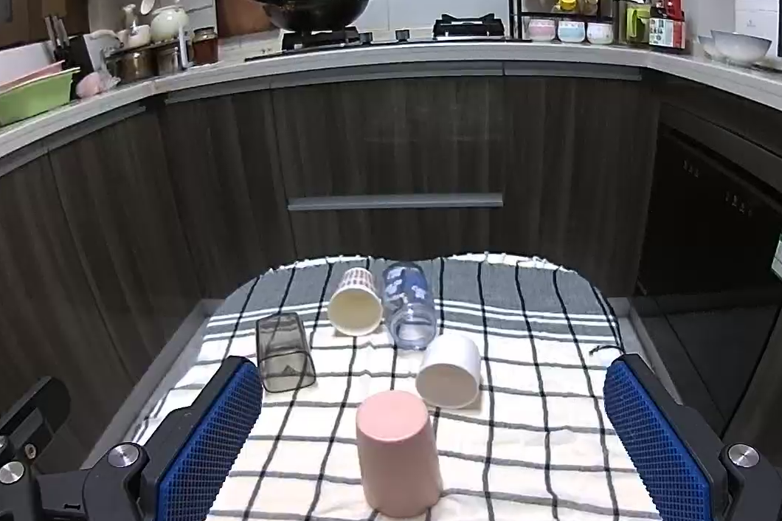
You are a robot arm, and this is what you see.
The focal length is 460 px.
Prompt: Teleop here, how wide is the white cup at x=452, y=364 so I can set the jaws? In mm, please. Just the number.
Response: 65

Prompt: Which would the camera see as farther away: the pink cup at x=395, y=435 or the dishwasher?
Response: dishwasher

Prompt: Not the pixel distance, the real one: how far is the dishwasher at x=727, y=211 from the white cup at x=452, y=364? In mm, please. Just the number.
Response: 637

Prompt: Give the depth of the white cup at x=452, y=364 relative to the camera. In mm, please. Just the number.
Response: 454

